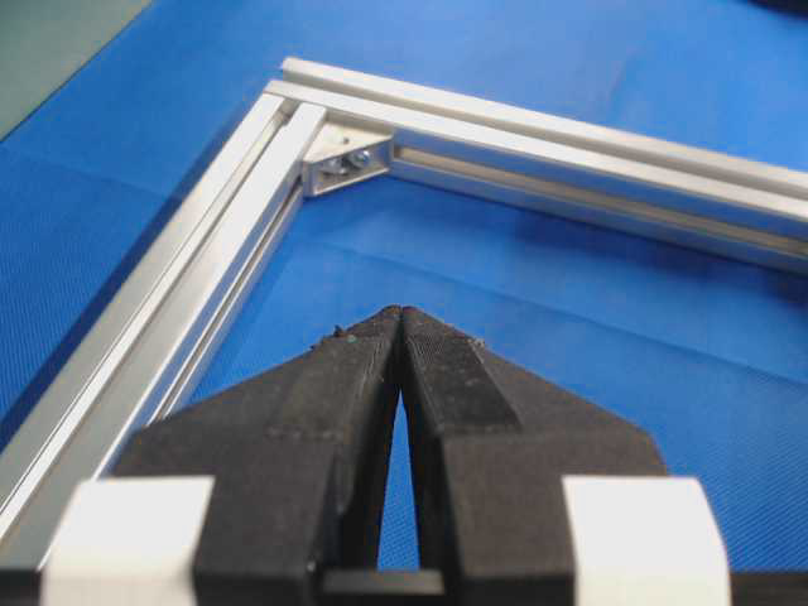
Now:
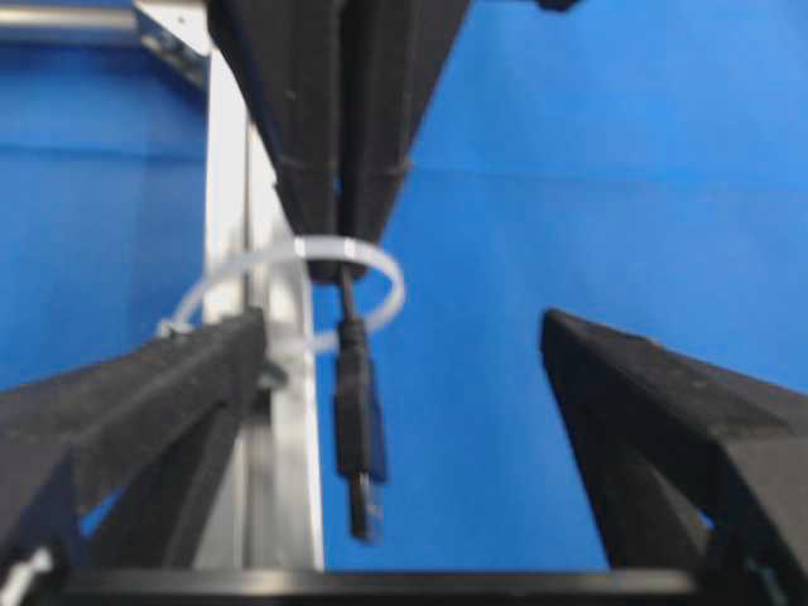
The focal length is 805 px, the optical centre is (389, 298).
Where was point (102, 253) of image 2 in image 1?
[799, 492]
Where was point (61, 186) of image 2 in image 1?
[749, 409]
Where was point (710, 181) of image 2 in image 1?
out of view
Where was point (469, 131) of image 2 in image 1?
out of view
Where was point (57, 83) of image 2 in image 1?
[729, 299]
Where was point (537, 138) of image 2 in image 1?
out of view
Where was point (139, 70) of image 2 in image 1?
[802, 299]
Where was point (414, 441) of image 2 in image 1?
out of view
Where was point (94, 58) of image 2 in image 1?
[758, 279]
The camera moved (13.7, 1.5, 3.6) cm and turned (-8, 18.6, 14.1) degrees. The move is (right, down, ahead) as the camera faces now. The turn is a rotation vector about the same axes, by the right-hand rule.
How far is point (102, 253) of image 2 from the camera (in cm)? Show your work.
Same point in image 1: (799, 492)
Lens distortion: small
Corrected for the turn = (799, 492) rotated by (8, -18.6, -14.1) degrees = (523, 300)
Parallax in x = 523 − 102 = 421 px
Pixels from centre = 523 − 389 = 134 px
Depth = (focal length × move right − pixels from centre × move ahead) / parallax = (805 × 13.7 − 134 × 3.6) / 421 = (11028.5 − 482.4) / 421 = 10546.1 / 421 = 25.1 cm
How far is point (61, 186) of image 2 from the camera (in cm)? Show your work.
Same point in image 1: (749, 409)
Lens distortion: small
Corrected for the turn = (749, 409) rotated by (8, -18.6, -14.1) degrees = (469, 239)
Parallax in x = 469 − 61 = 408 px
Pixels from centre = 469 − 389 = 80 px
Depth = (focal length × move right − pixels from centre × move ahead) / parallax = (805 × 13.7 − 80 × 3.6) / 408 = (11028.5 − 288) / 408 = 10740.5 / 408 = 26.3 cm
